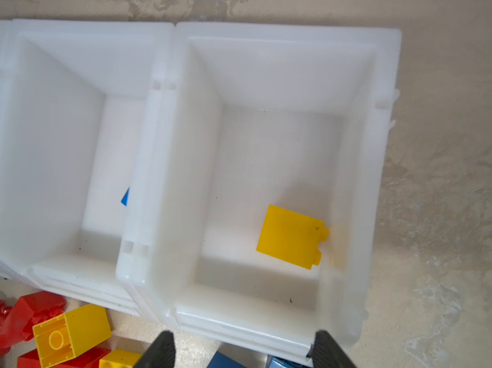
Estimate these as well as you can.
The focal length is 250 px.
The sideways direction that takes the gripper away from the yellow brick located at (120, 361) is right.
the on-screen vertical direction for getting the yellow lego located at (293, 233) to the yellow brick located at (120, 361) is down
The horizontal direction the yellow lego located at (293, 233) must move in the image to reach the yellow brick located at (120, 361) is left.
